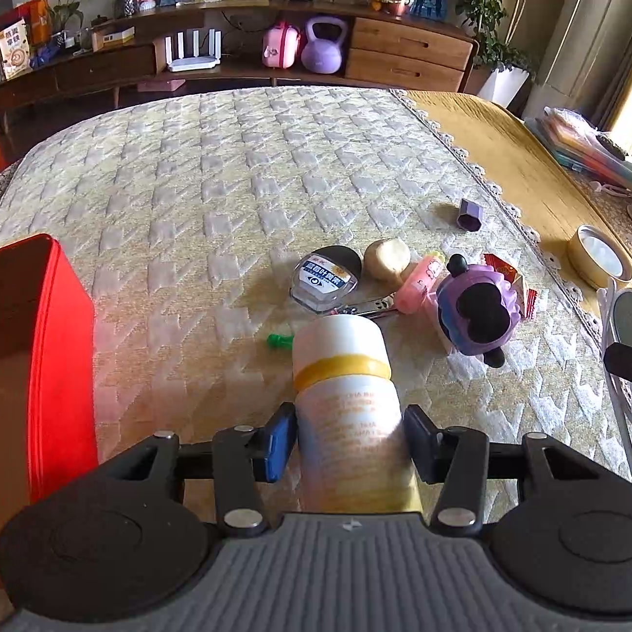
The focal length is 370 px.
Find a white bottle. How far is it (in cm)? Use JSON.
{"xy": [349, 398], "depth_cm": 13.0}
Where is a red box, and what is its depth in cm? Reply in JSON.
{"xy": [58, 369], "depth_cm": 13.1}
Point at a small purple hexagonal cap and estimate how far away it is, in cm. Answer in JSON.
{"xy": [470, 214], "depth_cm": 28.5}
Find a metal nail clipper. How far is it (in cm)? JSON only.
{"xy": [366, 306], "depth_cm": 22.6}
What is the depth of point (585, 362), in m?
0.239
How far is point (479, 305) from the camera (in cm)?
18.4
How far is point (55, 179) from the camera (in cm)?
25.7
